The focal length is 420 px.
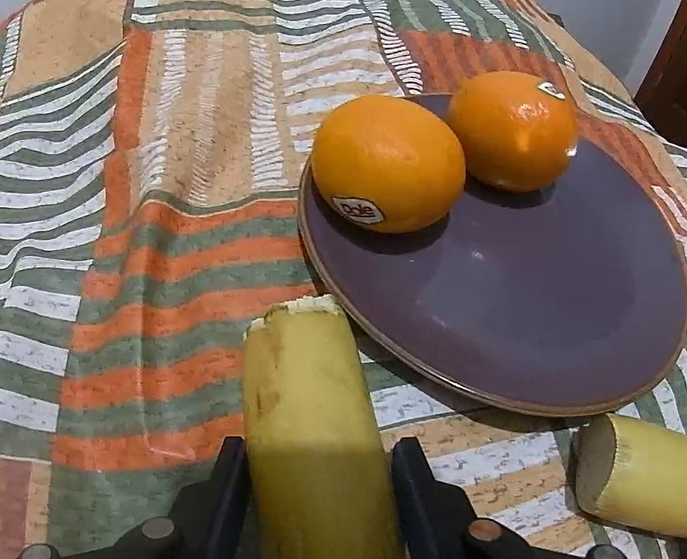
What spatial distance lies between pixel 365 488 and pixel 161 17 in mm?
339

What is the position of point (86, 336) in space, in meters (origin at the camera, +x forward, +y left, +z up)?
(0.143, 0.101, -0.019)

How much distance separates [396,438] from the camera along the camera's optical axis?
13.0 centimetres

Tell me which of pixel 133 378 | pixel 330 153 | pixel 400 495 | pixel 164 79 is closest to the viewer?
pixel 400 495

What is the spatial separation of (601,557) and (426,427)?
0.260 ft

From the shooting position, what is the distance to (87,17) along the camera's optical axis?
0.26 meters

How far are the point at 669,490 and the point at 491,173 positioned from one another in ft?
0.50

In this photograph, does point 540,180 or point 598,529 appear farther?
point 540,180

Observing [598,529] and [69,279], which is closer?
[598,529]

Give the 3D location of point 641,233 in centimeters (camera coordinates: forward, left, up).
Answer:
(18.2, -15.6, 3.0)

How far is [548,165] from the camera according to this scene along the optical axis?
0.18 meters

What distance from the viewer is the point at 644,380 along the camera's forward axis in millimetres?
133

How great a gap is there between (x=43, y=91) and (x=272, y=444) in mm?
321

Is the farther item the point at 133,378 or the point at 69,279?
the point at 69,279

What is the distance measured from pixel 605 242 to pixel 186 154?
21.1cm

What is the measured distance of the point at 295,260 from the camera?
16.7cm

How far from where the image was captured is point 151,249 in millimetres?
159

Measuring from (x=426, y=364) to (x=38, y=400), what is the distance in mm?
141

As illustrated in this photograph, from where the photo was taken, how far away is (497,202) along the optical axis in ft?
0.65

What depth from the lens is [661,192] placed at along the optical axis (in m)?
0.23

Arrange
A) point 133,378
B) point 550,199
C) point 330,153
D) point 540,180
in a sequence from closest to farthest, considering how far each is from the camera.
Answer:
point 133,378, point 330,153, point 540,180, point 550,199

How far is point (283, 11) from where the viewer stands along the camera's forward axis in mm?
307

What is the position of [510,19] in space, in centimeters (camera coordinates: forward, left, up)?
(34.0, -16.5, 26.3)
